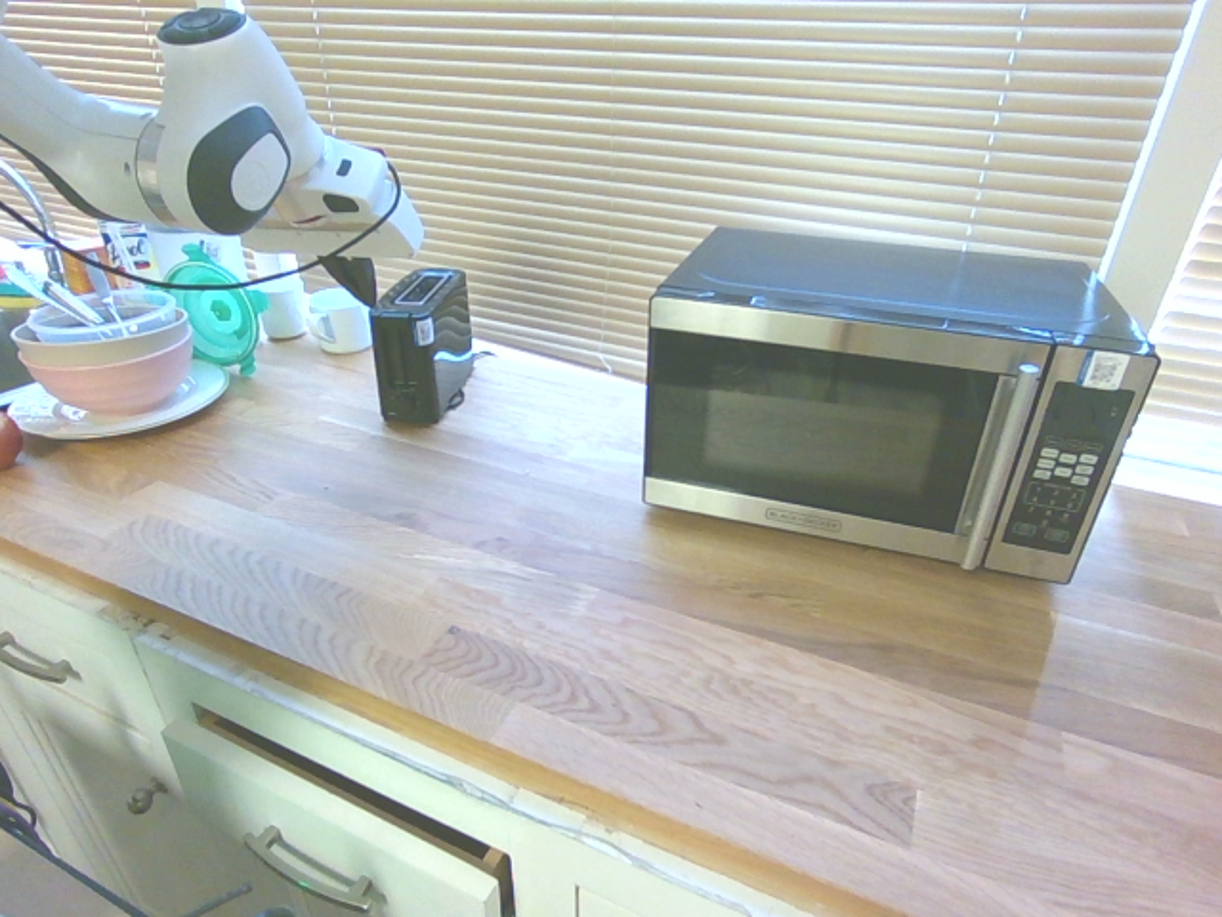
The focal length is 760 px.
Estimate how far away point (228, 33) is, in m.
0.586
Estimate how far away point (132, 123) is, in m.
0.591
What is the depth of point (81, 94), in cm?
60.1
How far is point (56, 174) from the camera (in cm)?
60.8
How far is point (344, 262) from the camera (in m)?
0.829
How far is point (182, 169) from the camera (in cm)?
57.7
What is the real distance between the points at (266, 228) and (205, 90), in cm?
21.3
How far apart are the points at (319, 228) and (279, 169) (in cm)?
14.0
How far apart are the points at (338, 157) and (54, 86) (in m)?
0.217
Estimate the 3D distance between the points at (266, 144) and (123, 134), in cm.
10.3
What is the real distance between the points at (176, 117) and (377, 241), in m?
0.221
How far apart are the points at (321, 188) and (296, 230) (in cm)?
10.1
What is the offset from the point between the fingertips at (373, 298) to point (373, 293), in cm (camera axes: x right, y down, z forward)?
0.7, -0.2, -2.3
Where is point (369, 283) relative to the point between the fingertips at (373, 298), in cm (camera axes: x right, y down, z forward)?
0.8, -0.9, -4.0
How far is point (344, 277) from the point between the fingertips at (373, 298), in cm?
5.0
